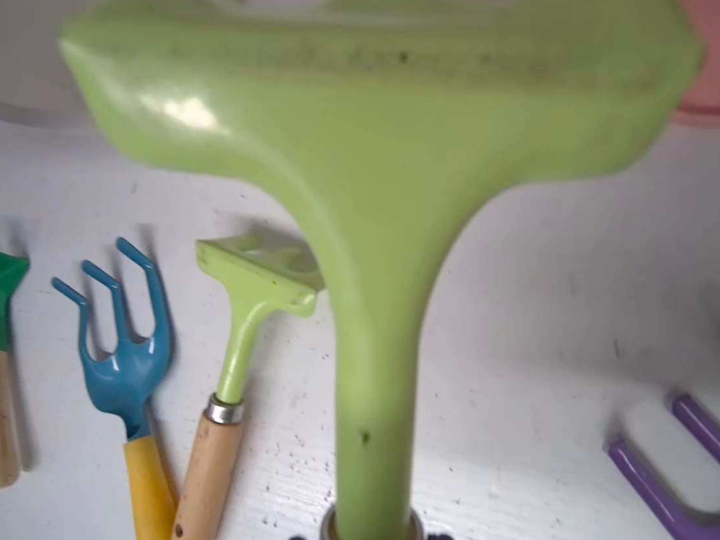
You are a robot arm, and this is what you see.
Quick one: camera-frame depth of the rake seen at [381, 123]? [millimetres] 53
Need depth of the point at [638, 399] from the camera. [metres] 0.183
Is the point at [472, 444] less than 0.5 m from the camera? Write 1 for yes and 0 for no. 1
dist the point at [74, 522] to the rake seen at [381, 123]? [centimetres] 35.5
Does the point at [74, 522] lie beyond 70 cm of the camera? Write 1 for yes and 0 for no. 0
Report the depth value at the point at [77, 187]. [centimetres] 32.0
